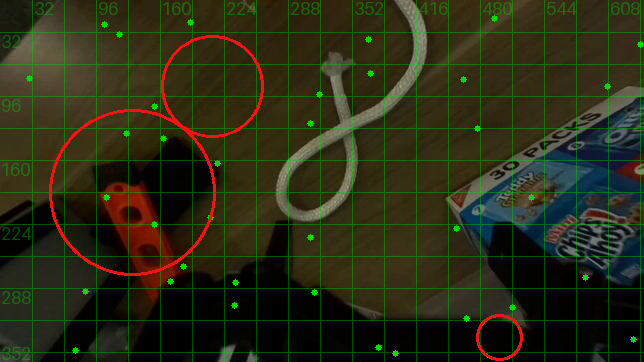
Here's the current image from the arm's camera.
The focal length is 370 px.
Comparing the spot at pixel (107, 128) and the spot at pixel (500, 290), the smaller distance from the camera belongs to the spot at pixel (107, 128).
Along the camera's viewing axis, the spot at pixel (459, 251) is 490 millimetres out.
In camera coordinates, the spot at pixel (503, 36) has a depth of 394 millimetres.
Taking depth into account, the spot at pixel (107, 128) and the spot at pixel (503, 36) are 445 millimetres apart.
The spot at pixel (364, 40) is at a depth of 388 millimetres.
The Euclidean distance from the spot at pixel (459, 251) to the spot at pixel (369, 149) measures 191 millimetres.
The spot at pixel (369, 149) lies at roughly 431 millimetres from the camera.
